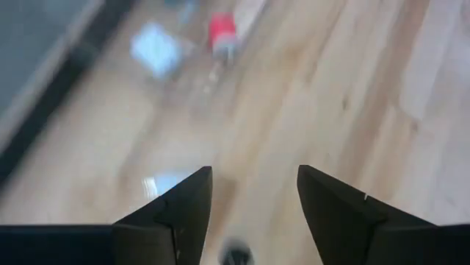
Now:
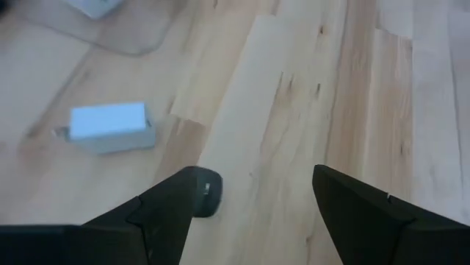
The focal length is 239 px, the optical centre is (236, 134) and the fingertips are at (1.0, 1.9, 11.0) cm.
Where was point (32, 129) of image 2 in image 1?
[121, 175]
